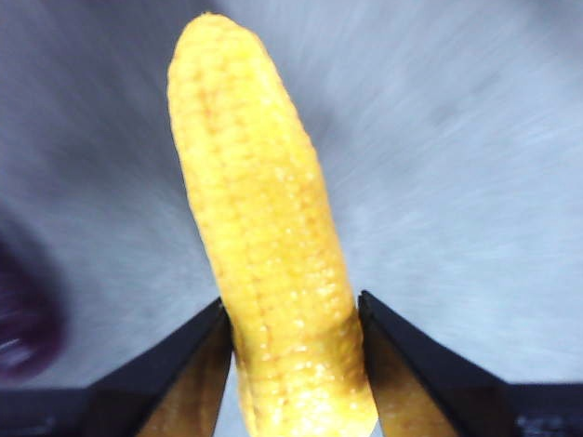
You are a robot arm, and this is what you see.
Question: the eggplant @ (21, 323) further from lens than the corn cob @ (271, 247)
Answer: yep

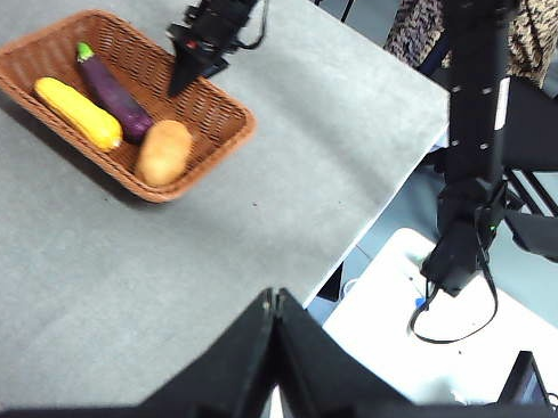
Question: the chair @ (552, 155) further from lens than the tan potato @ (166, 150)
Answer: yep

